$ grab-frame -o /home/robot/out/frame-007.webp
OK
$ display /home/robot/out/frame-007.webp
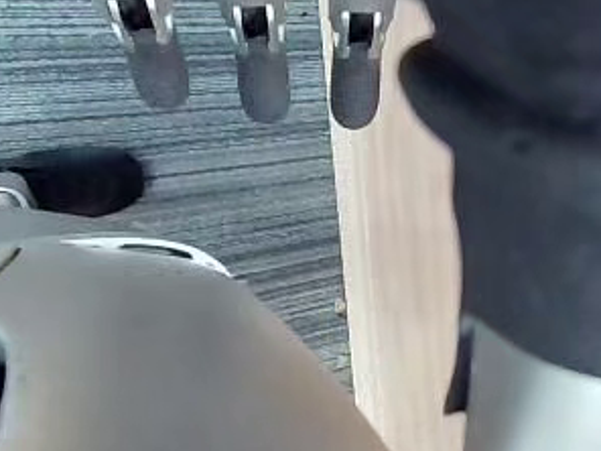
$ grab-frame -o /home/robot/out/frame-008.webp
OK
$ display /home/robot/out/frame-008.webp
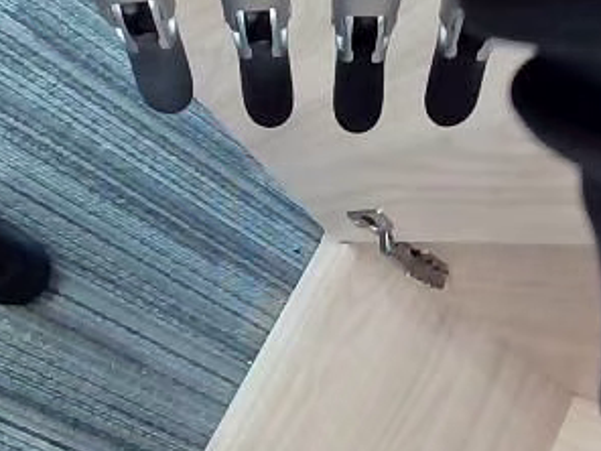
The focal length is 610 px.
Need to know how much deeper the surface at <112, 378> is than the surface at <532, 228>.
246 mm
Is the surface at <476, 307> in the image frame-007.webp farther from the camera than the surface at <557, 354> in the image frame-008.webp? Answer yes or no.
No
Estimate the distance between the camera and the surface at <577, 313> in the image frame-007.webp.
58 mm
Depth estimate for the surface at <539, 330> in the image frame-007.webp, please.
61 mm
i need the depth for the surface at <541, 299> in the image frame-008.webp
446 mm
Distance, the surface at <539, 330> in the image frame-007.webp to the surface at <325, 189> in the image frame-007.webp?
638 mm
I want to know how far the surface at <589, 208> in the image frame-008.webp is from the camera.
55 mm
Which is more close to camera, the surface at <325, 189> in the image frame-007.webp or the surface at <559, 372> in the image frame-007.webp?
The surface at <559, 372> in the image frame-007.webp
